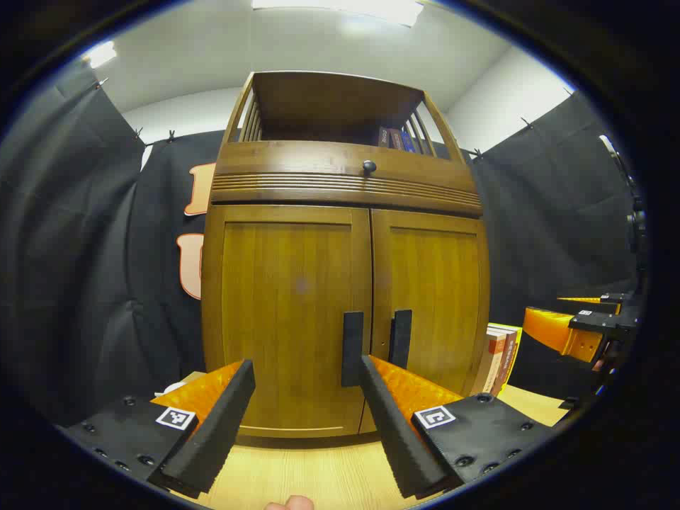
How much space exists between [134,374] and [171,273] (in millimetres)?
611

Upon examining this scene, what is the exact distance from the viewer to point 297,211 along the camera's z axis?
0.364 metres

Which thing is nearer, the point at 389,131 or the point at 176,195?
the point at 389,131

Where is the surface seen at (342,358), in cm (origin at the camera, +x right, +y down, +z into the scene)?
(0.9, 18.0, 31.8)

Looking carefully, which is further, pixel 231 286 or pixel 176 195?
pixel 176 195

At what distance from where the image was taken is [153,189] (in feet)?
2.717

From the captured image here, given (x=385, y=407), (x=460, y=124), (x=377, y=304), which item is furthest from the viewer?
(x=460, y=124)

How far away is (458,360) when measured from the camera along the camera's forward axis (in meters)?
0.381

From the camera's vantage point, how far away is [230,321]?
0.314 m

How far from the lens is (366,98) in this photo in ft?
2.078

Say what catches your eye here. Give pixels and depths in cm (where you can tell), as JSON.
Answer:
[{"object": "black vertical handle", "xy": [352, 348], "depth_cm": 31.8}, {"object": "black knob", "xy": [369, 167], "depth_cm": 38.8}, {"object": "brown wooden shoe cabinet", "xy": [343, 283], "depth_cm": 36.4}, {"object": "light wooden tabletop", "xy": [307, 474]}]

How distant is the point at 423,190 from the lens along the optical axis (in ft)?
1.389

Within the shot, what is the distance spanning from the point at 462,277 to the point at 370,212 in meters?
0.234

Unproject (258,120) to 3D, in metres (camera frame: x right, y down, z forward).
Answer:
(-0.296, -0.608, 0.707)

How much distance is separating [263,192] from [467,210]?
0.423 meters

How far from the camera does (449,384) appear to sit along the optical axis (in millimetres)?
371

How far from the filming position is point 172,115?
946mm

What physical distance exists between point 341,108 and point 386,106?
17.2 centimetres
